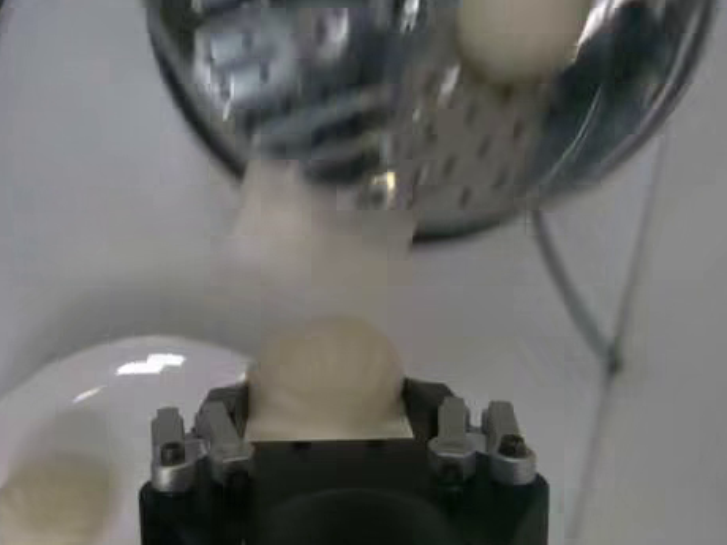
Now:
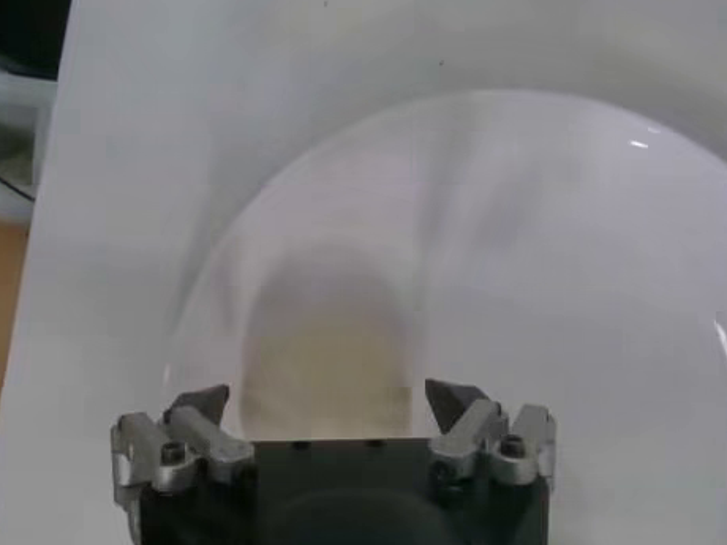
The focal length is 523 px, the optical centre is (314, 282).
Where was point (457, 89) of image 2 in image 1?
[183, 317]
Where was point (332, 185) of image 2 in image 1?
[82, 376]
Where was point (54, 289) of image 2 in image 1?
out of view
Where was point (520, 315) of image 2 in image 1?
hidden
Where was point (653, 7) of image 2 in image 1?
[313, 284]
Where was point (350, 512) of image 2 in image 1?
on the gripper
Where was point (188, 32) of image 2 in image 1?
[12, 250]
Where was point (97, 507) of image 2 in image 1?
out of view
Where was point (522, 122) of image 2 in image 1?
[205, 355]
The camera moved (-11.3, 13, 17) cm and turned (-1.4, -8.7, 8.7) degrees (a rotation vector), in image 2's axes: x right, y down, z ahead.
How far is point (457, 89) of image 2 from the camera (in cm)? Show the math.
Match in image 1: (183, 317)
Lens distortion: small
Without the rotation = (183, 317) rotated by (1.4, 8.7, -8.7) degrees = (270, 316)
Disparity in y = 316 - 89 = 227 px
Pixels from centre = 316 - 282 = 34 px
Depth = (focal length × move down - pixels from centre × move ahead) / disparity = (523 × 13 - 34 × 17) / 227 = (6799 - 578) / 227 = 6221 / 227 = 27.4 cm
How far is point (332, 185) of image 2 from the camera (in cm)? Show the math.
Match in image 1: (82, 376)
Lens distortion: small
Without the rotation = (82, 376) rotated by (1.4, 8.7, -8.7) degrees = (187, 385)
Disparity in y = 385 - 185 = 200 px
Pixels from centre = 385 - 282 = 103 px
Depth = (focal length × move down - pixels from centre × move ahead) / disparity = (523 × 13 - 103 × 17) / 200 = (6799 - 1751) / 200 = 5048 / 200 = 25.2 cm
